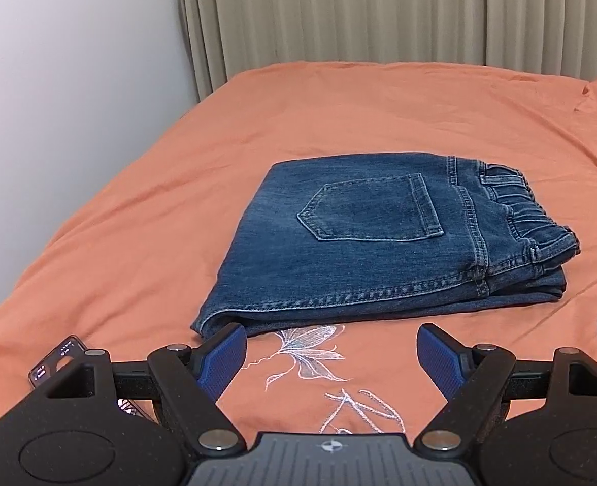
[request] For this photo, is the white wall at x=51, y=77 or the phone at x=56, y=357 closer to the camera?
[reply] phone
[request] Say the depth of the spot at x=23, y=102. Measure in m. Leave out the unit.
[reply] 0.685
[request] I need to know which of the orange bed sheet at x=558, y=144 and the blue jeans at x=380, y=244 is farther from the camera.
[reply] orange bed sheet
[request] The spot at x=11, y=274 to the phone at x=56, y=357, how far (m)? Leave out the unit.
[reply] 0.631
